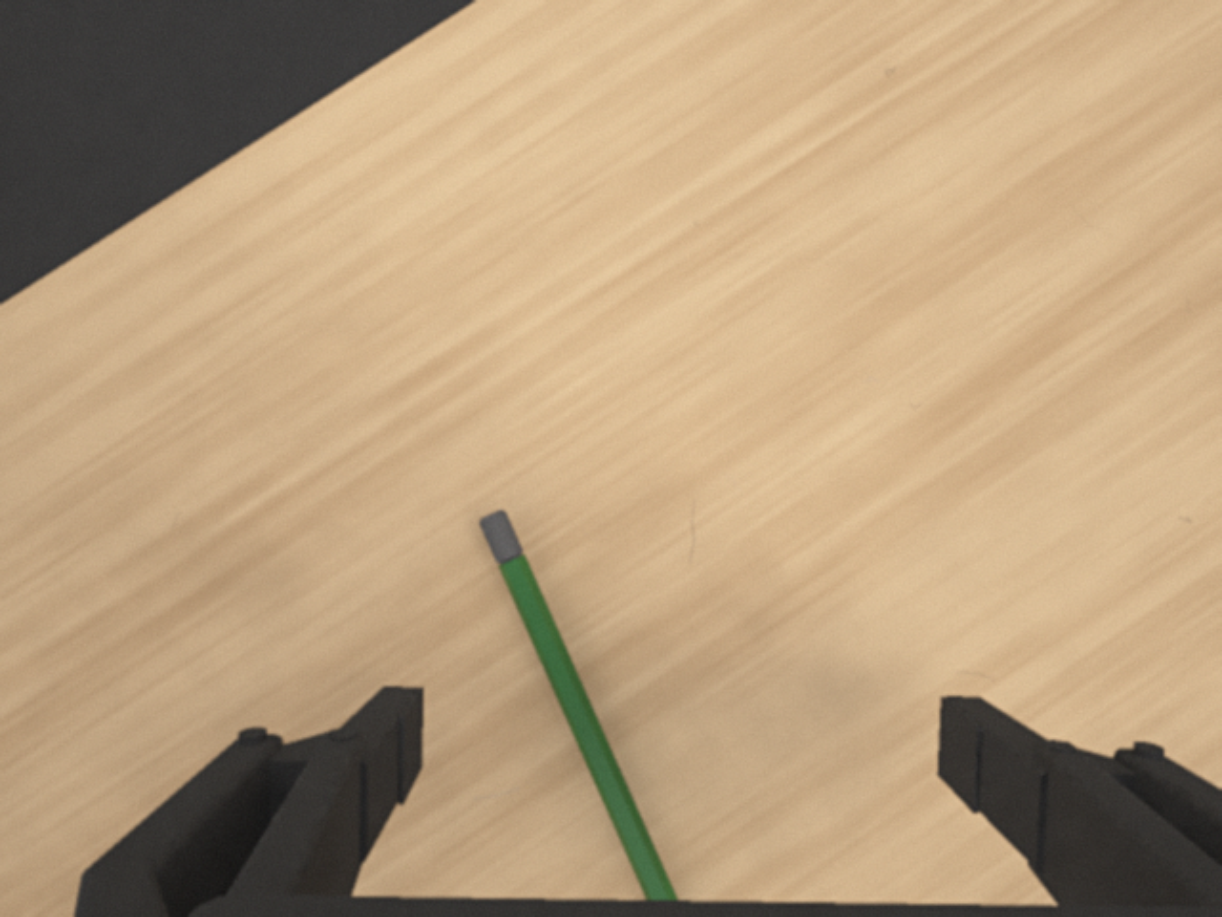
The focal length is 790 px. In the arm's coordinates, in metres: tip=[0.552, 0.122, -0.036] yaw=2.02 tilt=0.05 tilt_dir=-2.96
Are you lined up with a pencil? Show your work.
Pencil: pixel (577, 705)
Going straight down, the gripper lands at: (666, 684)
Error right in the picture ~ -0.023 m
Error up in the picture ~ -0.003 m
Picture right, in the arm's axes = (cos(yaw), sin(yaw)) = (cos(2.02), sin(2.02)) = (-0.434, 0.901)
Picture up, in the arm's axes = (-sin(yaw), cos(yaw)) = (-0.901, -0.434)
Move = error right * picture right + error up * picture up = -0.023 * (-0.434, 0.901) + (-0.003) * (-0.901, -0.434) = (0.013, -0.019) m
New position = tip + move = (0.552, 0.122) + (0.013, -0.019) = (0.565, 0.103) m
Distance to move = sqrt(0.013**2 + (-0.019)**2) = 0.023 m
Lined up (within 0.02 m)? 0.023 >= 0.02, so no
